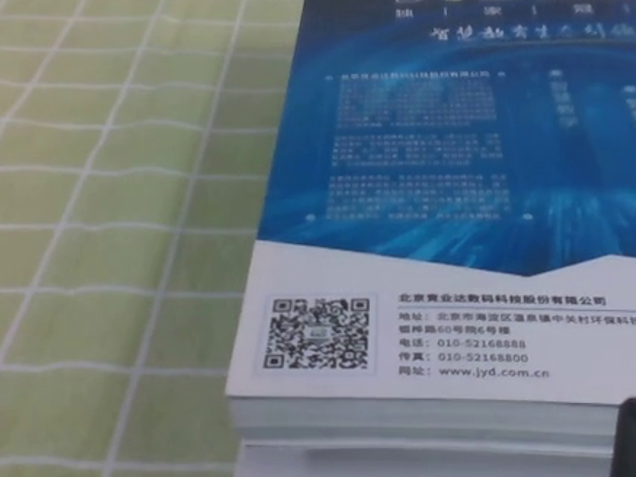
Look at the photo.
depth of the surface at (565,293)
24.6 cm
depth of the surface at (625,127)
31.1 cm
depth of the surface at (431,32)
37.9 cm
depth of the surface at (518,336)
23.4 cm
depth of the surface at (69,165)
42.1 cm
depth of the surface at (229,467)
27.7 cm
